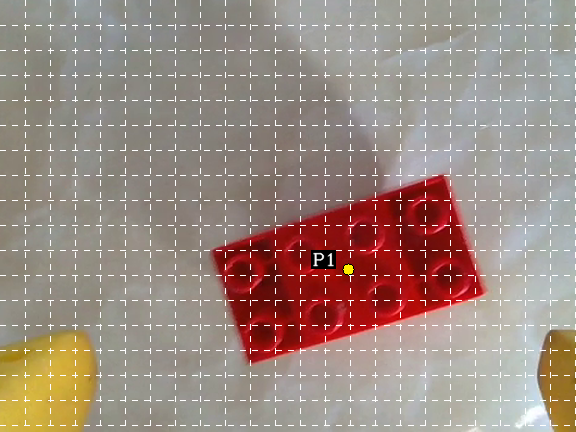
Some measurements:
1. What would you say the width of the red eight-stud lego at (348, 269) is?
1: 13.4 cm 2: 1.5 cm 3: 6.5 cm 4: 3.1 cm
4: 3.1 cm
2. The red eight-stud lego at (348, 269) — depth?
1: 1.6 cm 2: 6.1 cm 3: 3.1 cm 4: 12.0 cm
4: 12.0 cm
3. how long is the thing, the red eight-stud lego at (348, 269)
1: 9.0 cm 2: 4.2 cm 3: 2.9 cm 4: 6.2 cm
4: 6.2 cm
